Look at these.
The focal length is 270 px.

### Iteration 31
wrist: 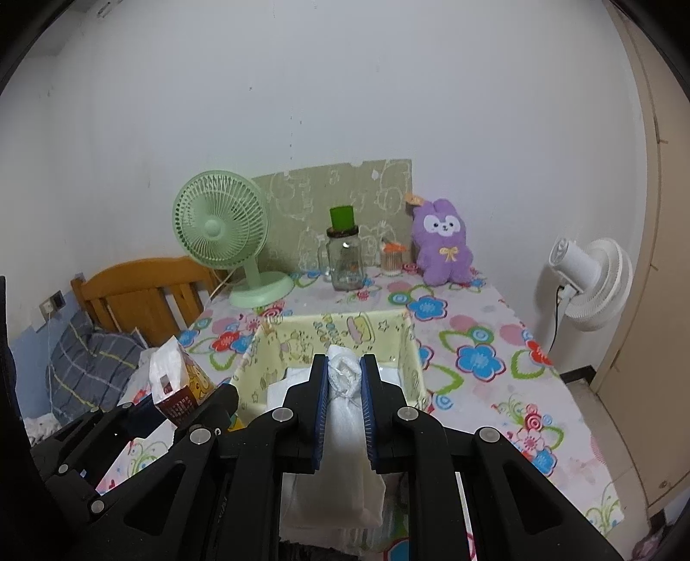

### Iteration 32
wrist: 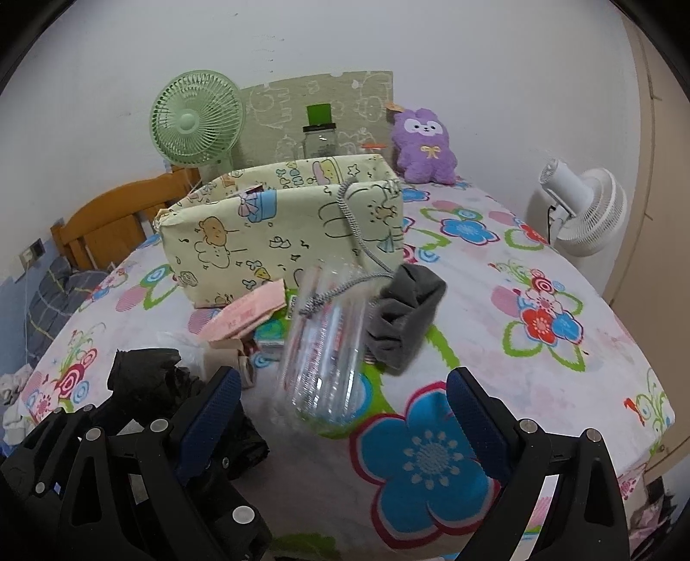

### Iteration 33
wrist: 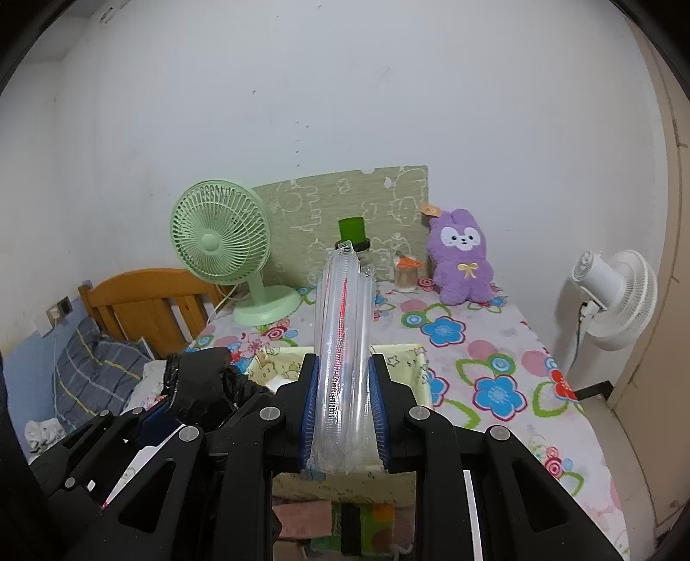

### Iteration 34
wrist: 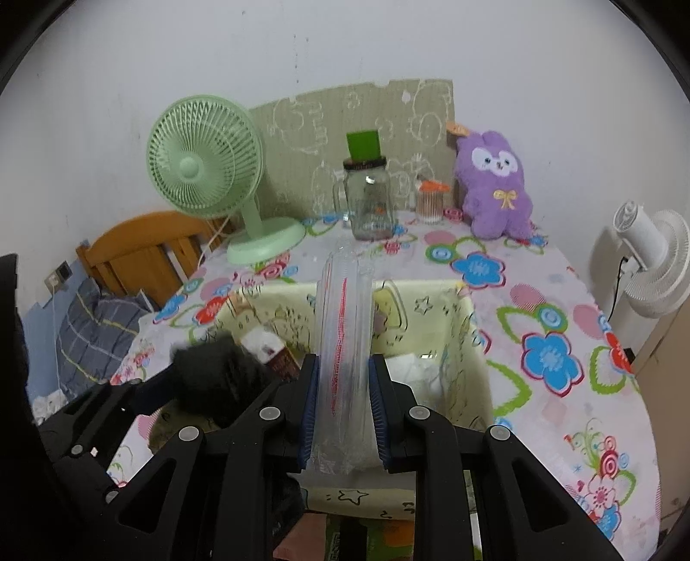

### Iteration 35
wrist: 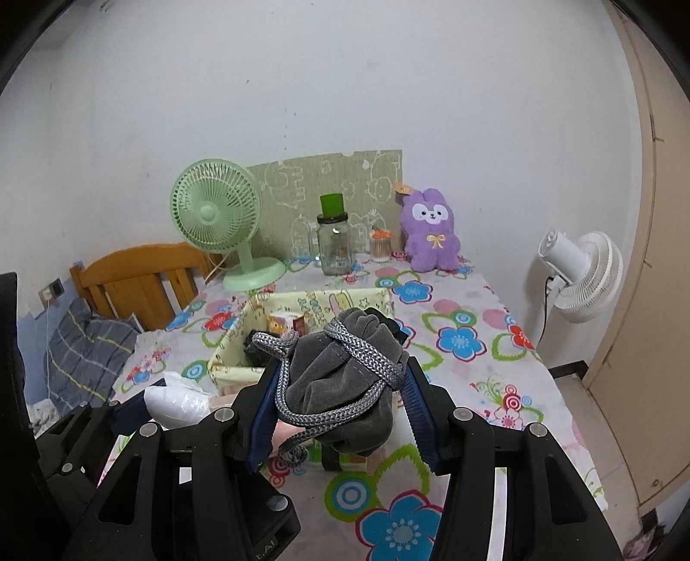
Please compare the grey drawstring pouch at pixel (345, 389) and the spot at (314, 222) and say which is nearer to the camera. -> Pretty sure it's the grey drawstring pouch at pixel (345, 389).
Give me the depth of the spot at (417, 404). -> The depth is 8.4 cm.
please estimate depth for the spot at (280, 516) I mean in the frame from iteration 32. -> Around 9.3 cm.
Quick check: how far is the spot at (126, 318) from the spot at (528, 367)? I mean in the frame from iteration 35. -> Roughly 137.2 cm.
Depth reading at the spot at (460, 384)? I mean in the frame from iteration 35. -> Roughly 31.2 cm.
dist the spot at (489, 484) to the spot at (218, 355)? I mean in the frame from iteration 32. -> roughly 17.7 cm
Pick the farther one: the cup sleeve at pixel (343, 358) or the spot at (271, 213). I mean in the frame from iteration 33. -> The spot at (271, 213), it's more distant.
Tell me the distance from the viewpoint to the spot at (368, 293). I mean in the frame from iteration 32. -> It's 16.0 cm away.
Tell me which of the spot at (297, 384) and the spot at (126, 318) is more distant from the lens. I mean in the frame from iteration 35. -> That's the spot at (126, 318).
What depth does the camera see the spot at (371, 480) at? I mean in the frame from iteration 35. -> Maybe 21.9 cm.
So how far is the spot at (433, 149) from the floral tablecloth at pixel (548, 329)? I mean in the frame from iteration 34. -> That's roughly 40.2 cm.
